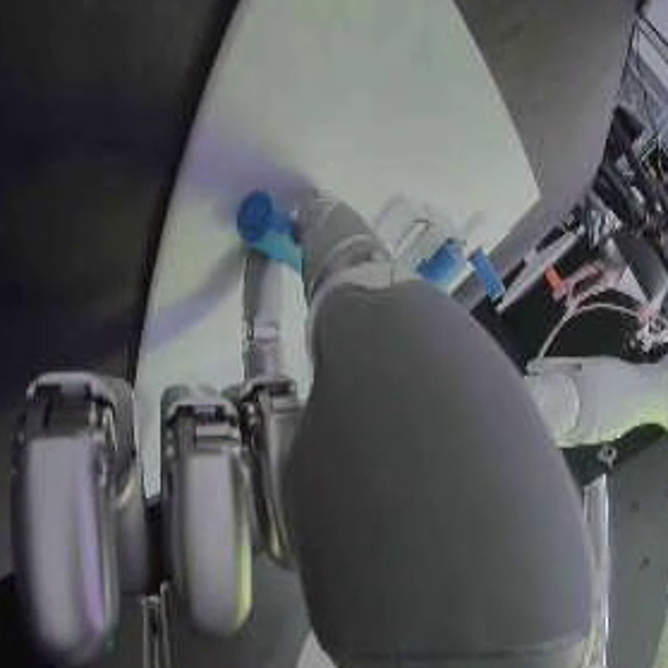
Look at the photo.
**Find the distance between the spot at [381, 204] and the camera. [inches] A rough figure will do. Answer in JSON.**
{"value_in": 6}

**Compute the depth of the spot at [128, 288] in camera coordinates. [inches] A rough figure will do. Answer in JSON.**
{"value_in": 4}

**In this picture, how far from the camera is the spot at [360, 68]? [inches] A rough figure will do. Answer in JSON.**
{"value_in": 4}

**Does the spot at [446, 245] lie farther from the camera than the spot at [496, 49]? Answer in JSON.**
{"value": true}

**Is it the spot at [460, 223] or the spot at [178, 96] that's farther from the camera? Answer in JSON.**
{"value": "spot at [460, 223]"}

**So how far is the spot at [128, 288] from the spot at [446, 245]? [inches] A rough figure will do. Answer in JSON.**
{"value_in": 7}

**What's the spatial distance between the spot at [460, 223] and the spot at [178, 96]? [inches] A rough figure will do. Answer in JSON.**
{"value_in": 8}

